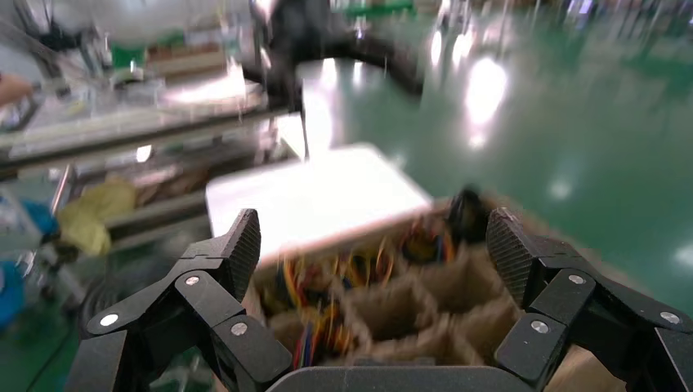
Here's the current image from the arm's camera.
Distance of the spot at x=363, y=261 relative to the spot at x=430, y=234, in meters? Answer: 0.096 meters.
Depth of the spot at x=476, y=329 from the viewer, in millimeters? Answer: 386 millimeters.
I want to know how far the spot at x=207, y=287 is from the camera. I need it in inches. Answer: 3.8 inches.
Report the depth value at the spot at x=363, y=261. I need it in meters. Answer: 0.443 meters.
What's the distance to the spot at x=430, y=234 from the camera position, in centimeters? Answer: 46.4 centimeters.
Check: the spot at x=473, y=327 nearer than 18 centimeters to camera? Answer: No.
